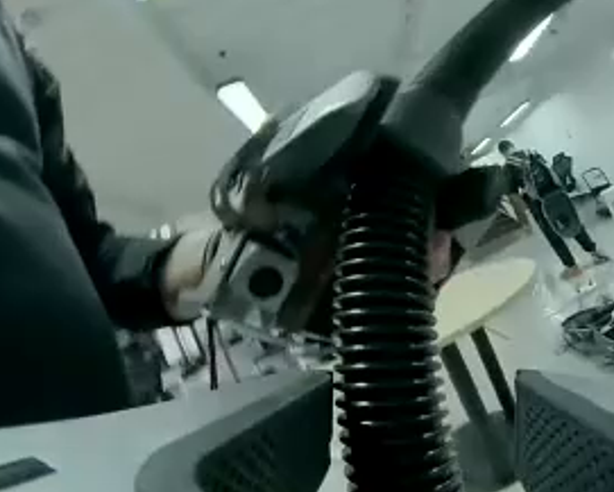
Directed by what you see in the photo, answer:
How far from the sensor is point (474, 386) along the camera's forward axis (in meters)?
1.094

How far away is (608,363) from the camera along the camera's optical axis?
127.0 centimetres

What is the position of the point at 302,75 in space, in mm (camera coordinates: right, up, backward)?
(-108, 1632, -3164)

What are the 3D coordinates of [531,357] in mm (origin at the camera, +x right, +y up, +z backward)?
(1376, -761, -1845)

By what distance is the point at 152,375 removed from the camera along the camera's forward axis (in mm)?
2823

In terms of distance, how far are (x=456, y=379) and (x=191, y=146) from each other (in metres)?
3.622

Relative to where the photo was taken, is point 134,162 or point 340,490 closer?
point 340,490

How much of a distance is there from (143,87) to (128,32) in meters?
0.608

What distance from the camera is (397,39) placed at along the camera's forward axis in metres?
2.955

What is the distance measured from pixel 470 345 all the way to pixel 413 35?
114.07 inches

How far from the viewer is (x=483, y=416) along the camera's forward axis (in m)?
1.081

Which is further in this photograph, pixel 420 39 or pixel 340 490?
pixel 420 39

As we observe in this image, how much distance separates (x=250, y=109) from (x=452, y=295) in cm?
227.9

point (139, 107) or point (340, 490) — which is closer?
point (340, 490)

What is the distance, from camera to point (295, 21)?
2433 millimetres

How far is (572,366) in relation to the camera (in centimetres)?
147.0

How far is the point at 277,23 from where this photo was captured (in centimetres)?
240.6
